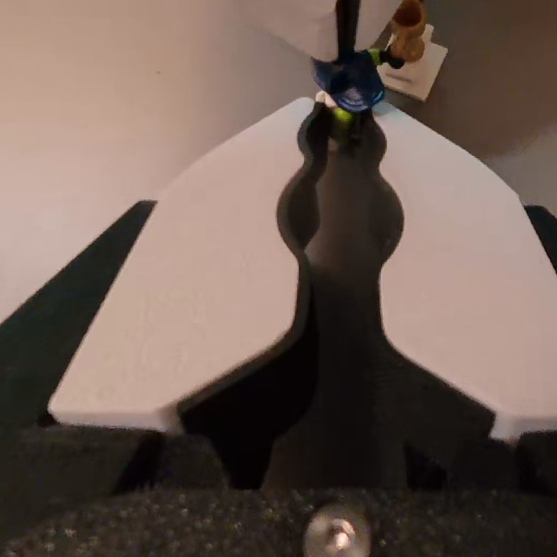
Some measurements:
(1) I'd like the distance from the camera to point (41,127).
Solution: 160mm
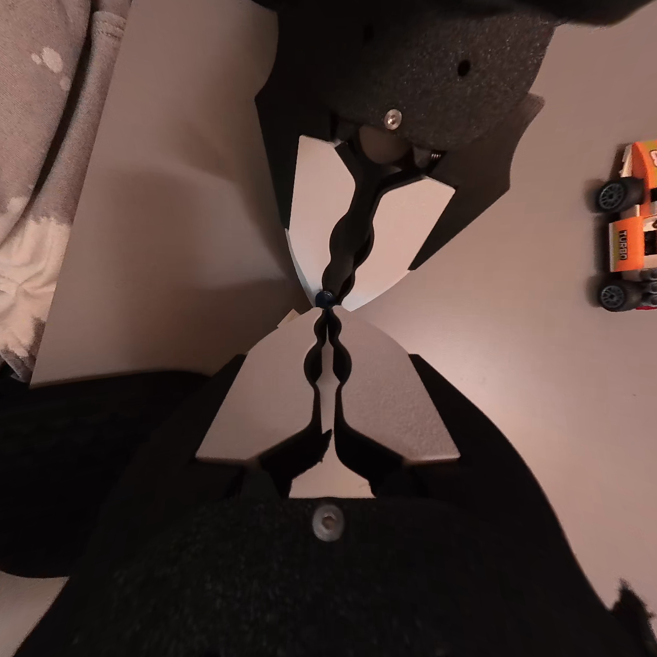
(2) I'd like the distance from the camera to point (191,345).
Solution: 190mm
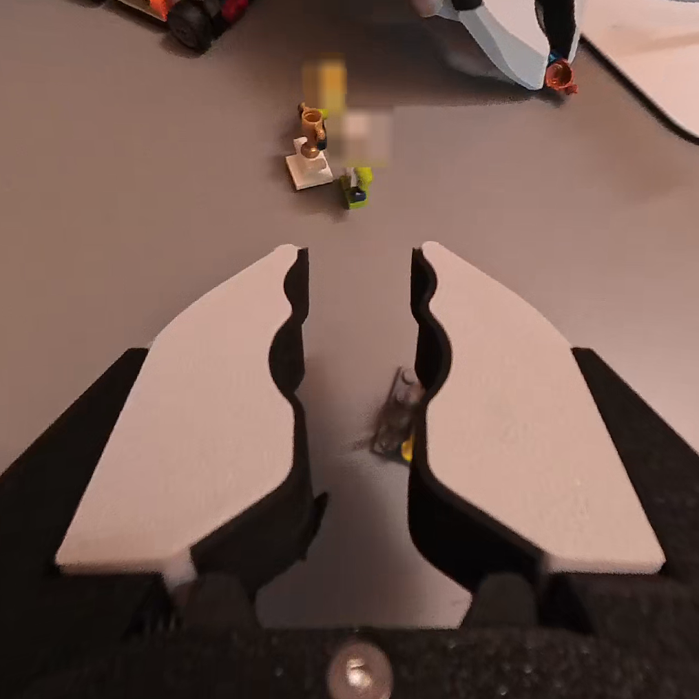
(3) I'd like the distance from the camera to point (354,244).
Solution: 220mm
